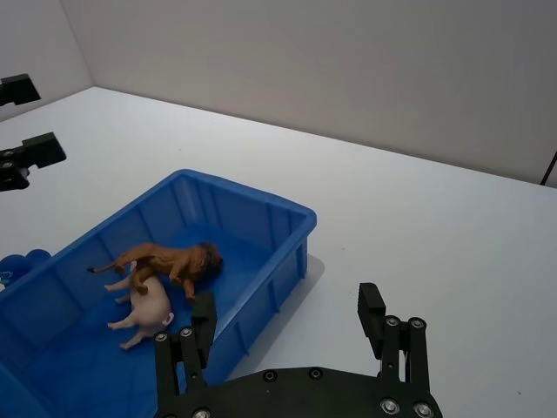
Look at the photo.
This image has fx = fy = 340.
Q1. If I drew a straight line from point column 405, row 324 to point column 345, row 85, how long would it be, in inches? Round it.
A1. 17 in.

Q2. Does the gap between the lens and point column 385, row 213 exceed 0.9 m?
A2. No.

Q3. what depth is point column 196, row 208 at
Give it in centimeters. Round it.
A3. 41 cm.

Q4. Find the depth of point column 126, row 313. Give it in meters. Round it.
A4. 0.33 m.

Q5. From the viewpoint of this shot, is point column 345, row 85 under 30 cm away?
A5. No.

